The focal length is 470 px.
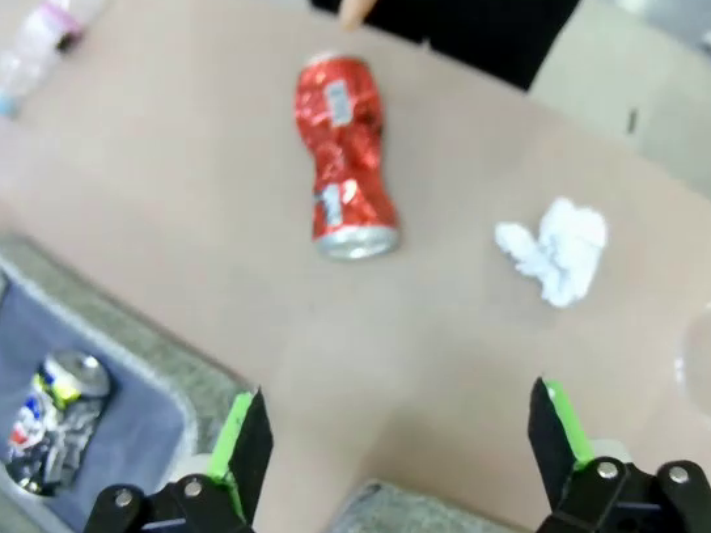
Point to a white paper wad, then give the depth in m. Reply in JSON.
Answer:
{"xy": [557, 248], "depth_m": 0.260}

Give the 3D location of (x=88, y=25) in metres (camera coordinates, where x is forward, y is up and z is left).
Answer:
(0.386, 0.242, 0.270)

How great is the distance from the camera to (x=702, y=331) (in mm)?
270

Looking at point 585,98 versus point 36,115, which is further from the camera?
point 585,98

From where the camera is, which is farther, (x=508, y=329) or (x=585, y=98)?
(x=585, y=98)

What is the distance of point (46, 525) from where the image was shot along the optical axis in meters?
0.296

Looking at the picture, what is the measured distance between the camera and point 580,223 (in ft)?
0.828

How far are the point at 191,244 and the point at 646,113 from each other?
1.383 meters

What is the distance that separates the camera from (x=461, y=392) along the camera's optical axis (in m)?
0.287

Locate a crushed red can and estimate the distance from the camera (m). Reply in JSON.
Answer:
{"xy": [345, 160], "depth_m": 0.274}

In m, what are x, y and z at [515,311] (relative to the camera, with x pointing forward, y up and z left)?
(0.291, -0.028, -0.101)

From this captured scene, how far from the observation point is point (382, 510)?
23.6 centimetres

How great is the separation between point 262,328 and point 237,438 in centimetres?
19.7

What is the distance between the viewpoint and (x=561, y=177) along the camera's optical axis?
0.303 m

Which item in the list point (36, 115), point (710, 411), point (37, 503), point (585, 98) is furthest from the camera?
point (585, 98)

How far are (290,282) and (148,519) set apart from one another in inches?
9.01

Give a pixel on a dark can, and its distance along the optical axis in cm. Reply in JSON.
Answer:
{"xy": [54, 422], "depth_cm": 27.0}

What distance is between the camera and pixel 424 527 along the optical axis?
225 mm

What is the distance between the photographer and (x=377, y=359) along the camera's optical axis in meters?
0.297

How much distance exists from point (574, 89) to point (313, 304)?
4.147 ft

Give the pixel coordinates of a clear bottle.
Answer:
[41,28]
